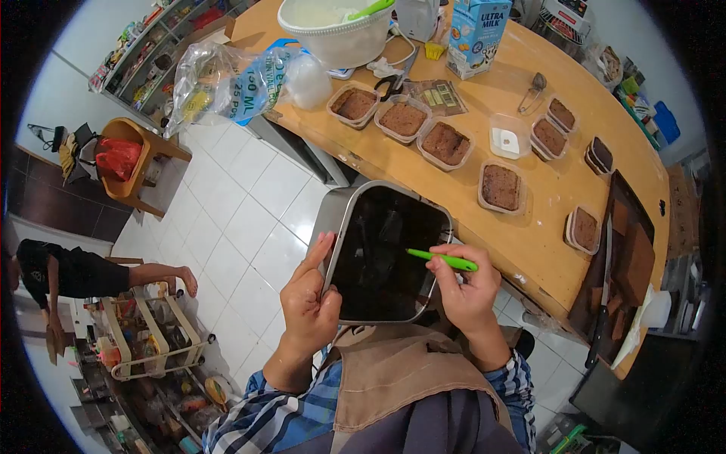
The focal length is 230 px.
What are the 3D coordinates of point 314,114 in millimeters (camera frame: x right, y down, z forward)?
(-94, -219, 401)

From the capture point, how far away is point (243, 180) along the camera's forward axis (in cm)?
128.7

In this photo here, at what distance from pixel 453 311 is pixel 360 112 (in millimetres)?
319

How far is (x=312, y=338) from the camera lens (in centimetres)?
22.8

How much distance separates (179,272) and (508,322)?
199.6 cm

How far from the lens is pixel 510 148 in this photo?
33.3 cm

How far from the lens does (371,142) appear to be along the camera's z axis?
1.232 feet

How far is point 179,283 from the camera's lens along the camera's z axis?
3.915 ft

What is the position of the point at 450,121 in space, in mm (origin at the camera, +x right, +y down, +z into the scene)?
(140, -172, 327)

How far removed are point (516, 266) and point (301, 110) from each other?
0.48 m

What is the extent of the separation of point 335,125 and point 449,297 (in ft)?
1.11

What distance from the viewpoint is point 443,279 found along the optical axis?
0.23 meters

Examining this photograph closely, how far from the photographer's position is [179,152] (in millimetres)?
1380

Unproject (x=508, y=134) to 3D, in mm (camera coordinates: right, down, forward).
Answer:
(262, -169, 335)

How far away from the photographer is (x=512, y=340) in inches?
19.01

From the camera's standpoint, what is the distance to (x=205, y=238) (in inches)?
49.20

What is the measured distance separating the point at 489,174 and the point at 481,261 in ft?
0.52
